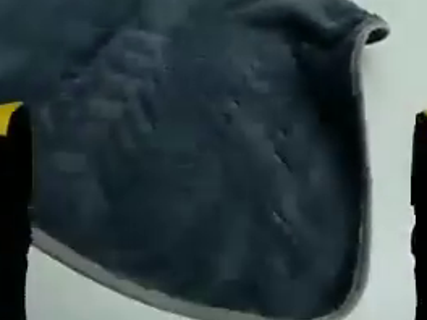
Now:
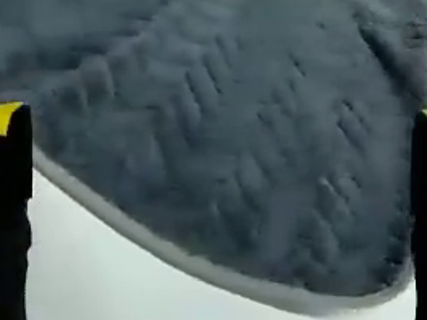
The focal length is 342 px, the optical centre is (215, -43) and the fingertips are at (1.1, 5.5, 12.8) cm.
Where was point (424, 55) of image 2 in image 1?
[355, 80]
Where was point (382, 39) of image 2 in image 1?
[316, 65]
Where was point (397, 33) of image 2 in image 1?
[330, 58]
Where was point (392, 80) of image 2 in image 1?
[325, 106]
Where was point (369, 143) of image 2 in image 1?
[308, 169]
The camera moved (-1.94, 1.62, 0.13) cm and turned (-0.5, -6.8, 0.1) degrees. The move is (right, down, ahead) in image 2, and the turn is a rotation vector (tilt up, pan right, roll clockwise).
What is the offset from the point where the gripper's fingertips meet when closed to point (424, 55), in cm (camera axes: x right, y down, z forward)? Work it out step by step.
Same point in image 1: (355, 80)
Lens distortion: too large to triangulate
Depth ≈ 22.8 cm
Right of the camera ≈ 16.7 cm
Down from the camera ≈ 7.8 cm
Offset = (right, down, depth) - fingertips = (16.7, 7.8, 22.8) - (1.1, 5.5, 12.8) = (15.6, 2.3, 10.0) cm
Between the fingers? no
